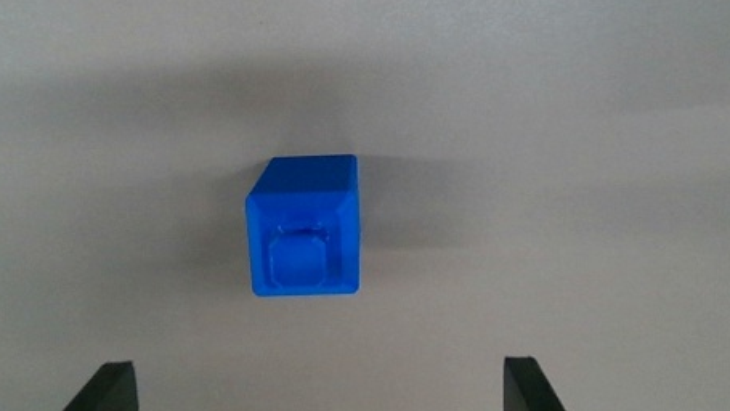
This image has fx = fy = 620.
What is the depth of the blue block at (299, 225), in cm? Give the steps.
Actual size ≈ 4.6 cm
Edges: (248, 227), (358, 224)
Size in the image = √((358 − 248)² + (227 − 224)²) = 110 px
Distance from the camera = focal length × actual size / size in the image = 620 × 4.6 / 110 = 25.9 cm
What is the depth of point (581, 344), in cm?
34.4
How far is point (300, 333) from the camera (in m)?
0.344
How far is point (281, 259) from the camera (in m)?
0.251
